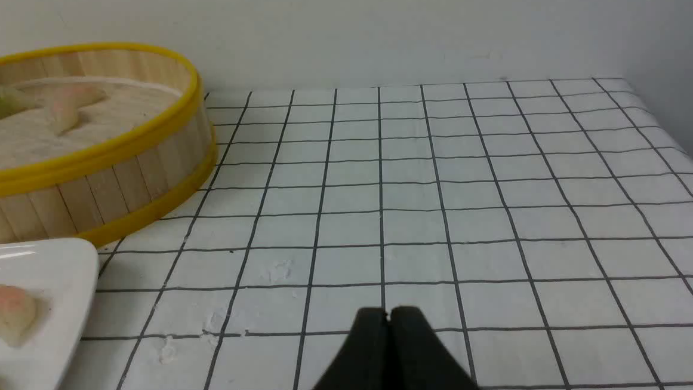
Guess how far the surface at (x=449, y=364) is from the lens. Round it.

approx. 9 centimetres

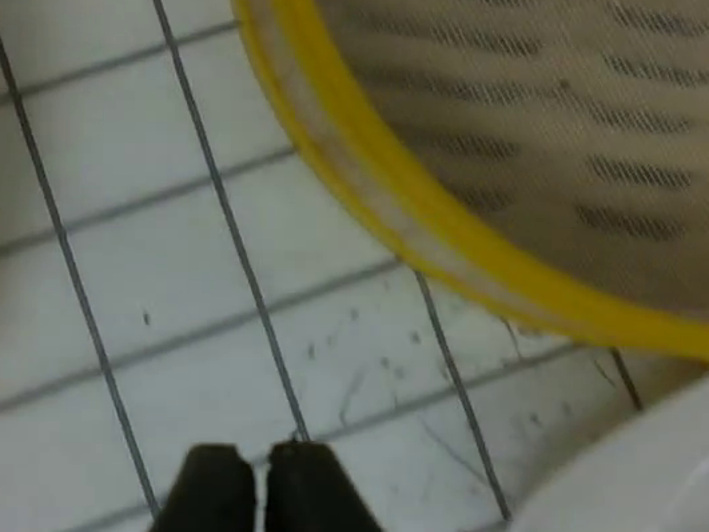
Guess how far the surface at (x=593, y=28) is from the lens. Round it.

approx. 34 centimetres

